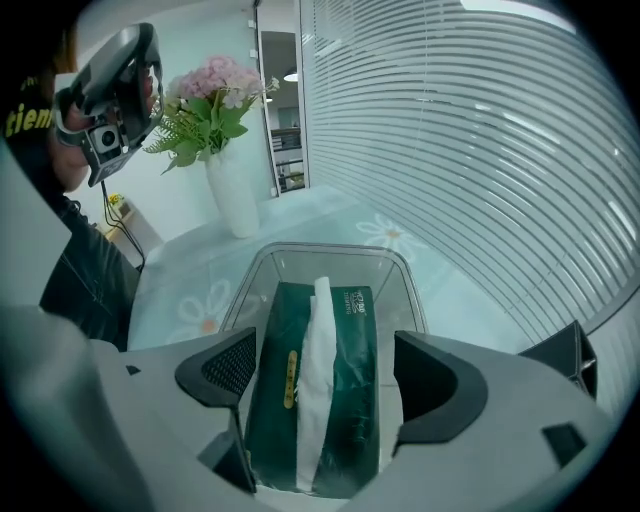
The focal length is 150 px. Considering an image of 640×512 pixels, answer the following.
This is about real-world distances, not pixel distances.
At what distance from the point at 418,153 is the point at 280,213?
1.217 feet

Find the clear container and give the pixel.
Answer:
(406,284)

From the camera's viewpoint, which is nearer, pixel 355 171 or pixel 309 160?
pixel 355 171

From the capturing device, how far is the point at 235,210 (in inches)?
10.54

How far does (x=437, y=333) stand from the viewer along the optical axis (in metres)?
0.16

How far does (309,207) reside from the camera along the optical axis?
15.83 inches

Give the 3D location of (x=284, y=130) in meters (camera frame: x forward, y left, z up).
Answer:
(1.340, 0.382, 1.365)

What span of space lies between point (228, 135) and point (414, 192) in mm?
404

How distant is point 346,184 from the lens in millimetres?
527

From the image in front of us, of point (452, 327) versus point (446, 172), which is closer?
point (452, 327)

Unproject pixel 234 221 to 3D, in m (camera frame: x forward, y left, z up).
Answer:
(0.283, 0.176, 0.071)

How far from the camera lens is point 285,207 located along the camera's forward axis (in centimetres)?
40.5

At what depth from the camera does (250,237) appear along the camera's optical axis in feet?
1.03

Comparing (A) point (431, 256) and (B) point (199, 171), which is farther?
(B) point (199, 171)

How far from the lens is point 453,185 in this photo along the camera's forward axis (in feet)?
0.77

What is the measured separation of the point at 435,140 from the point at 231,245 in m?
0.50

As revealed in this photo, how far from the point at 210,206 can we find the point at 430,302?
1.51 meters

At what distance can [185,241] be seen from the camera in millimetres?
322
